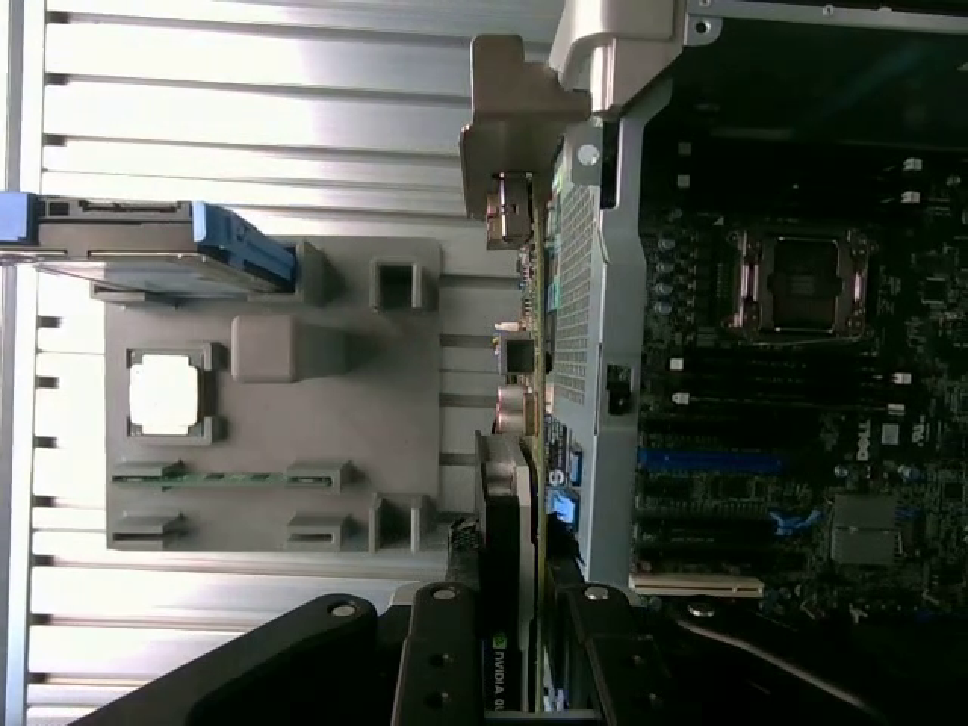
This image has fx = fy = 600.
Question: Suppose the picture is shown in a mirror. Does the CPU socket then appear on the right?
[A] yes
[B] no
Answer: B

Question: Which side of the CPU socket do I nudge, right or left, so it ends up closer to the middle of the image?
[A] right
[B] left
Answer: A

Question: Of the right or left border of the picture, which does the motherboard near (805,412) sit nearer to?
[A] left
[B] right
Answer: B

